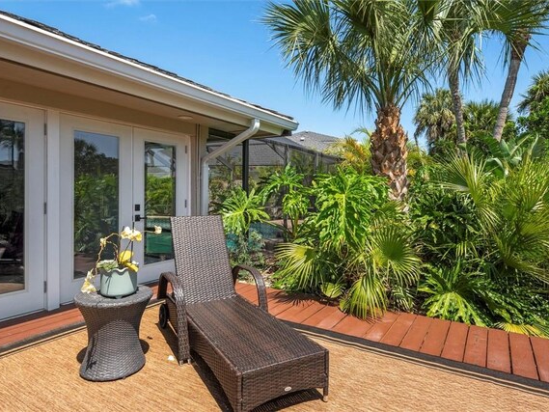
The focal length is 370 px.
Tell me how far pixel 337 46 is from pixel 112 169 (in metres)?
3.90

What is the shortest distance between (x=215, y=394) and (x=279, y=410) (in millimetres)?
508

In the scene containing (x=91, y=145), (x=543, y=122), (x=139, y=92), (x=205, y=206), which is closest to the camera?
(x=139, y=92)

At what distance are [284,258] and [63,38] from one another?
3.74m

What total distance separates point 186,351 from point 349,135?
9.75 m

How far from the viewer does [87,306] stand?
2.86m

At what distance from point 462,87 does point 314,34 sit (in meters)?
2.59

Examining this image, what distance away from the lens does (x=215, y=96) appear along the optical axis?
500 centimetres

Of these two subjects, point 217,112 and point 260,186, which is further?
point 260,186

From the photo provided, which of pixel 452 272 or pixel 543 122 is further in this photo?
pixel 543 122

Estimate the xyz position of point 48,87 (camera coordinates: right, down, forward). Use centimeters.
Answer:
(-265, -139, 432)

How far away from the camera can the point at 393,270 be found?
4.75 metres

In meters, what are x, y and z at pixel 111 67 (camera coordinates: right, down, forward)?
(-1.61, -1.37, 3.64)

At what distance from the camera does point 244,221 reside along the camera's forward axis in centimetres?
612

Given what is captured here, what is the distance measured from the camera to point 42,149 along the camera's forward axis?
436cm

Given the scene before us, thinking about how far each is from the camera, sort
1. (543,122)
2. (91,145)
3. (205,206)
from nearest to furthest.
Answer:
(91,145) < (205,206) < (543,122)

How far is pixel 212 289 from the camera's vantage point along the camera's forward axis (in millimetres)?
3899

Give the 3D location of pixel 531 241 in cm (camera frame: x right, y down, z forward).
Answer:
(298, 42, 434)

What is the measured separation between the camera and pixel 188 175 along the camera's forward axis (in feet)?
21.4

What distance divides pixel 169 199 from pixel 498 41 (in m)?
5.56

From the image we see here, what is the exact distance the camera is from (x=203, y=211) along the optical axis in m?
6.65

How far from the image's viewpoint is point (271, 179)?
6.59 metres

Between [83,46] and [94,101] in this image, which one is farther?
[94,101]
